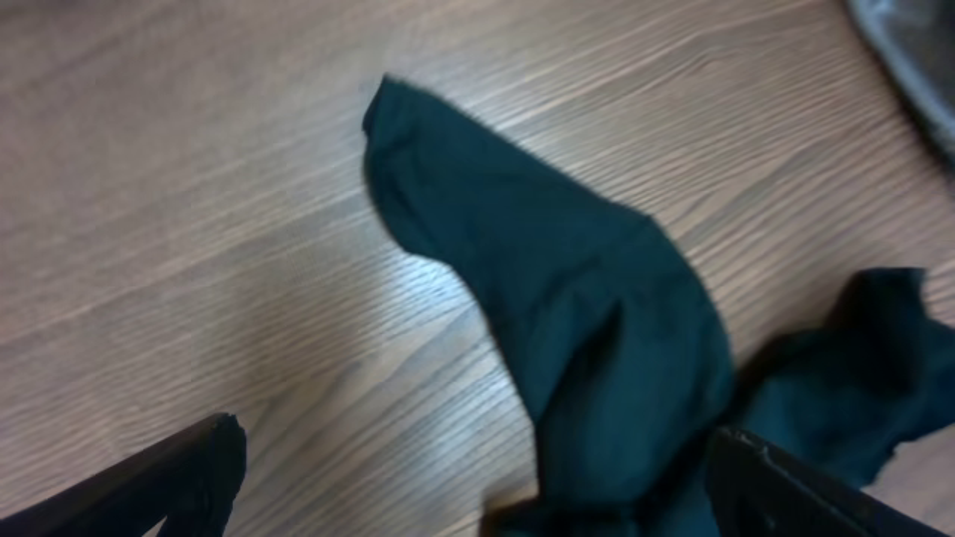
The cloth @ (585, 285) sits on which side of the fingers, left or right?
a. right
b. left
Answer: a
Range to the cloth @ (585, 285)?
a. 19.3 centimeters
b. 12.4 centimeters
c. 30.0 centimeters
d. 7.9 centimeters
Answer: c
